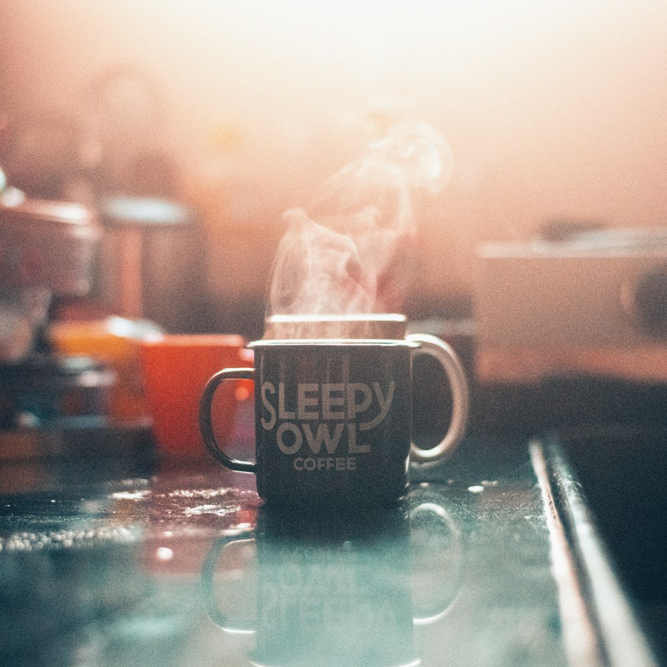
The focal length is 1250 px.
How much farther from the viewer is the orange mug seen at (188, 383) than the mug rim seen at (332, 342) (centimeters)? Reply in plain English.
It's 18.3cm farther away.

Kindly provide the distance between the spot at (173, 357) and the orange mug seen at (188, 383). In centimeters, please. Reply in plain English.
It's about 2.1cm.

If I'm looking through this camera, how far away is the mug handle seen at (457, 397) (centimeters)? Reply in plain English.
Estimated at 72.3cm.

